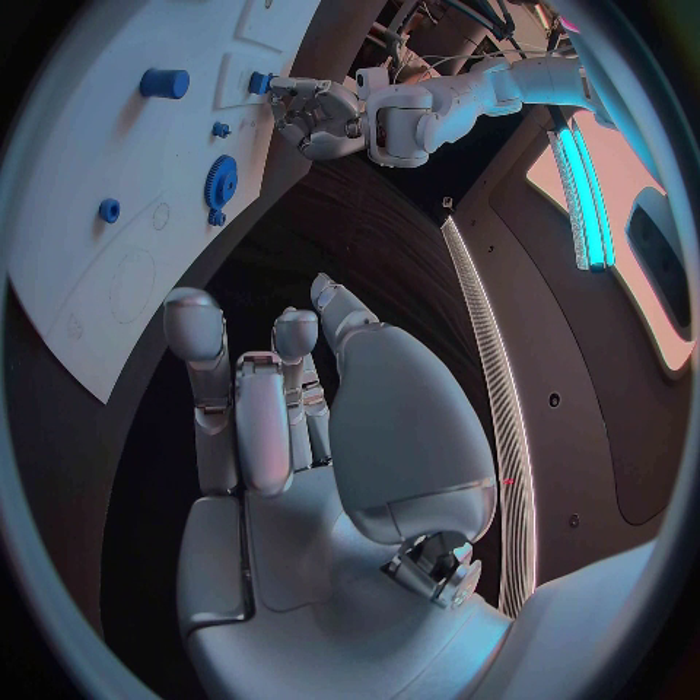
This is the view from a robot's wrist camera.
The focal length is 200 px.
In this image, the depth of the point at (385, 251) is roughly 134 centimetres.
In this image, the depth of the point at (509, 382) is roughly 110 centimetres.
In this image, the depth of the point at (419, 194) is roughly 258 centimetres.
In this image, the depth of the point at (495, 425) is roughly 108 centimetres.
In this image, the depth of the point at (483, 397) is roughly 120 centimetres.
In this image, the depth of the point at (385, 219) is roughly 163 centimetres.
